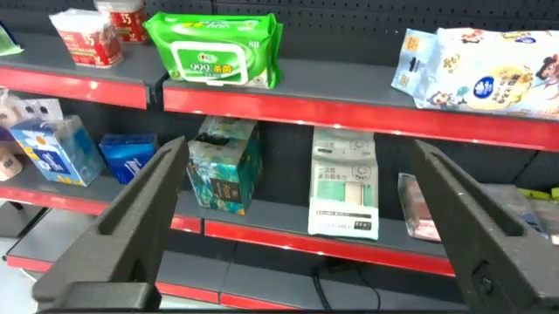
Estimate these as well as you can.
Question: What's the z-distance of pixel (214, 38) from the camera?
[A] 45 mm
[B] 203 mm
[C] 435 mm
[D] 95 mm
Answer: C

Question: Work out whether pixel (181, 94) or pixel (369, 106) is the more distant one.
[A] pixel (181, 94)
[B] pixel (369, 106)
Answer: A

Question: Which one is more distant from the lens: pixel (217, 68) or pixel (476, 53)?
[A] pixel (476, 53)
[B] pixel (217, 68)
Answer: B

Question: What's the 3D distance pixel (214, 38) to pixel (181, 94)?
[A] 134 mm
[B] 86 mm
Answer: A

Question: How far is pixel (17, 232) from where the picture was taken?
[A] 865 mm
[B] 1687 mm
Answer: B

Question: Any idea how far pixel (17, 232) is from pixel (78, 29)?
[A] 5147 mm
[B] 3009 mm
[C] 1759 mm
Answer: C

